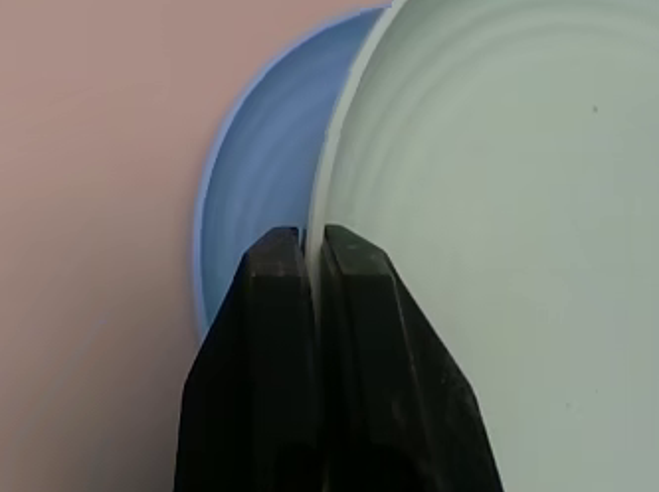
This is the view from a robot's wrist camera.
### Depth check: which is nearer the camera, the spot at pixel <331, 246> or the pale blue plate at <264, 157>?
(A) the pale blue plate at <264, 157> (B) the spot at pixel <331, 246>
B

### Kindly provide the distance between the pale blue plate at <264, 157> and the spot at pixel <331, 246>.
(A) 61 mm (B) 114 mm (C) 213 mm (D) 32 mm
B

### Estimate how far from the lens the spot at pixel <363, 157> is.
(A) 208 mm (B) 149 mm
B

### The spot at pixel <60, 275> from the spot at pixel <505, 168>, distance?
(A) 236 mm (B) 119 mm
B

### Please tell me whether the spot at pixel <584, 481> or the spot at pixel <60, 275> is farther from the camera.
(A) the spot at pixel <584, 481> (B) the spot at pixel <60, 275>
B

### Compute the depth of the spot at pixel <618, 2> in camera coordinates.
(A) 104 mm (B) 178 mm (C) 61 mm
B

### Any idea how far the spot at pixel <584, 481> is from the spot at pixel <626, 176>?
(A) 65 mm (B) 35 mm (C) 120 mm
A

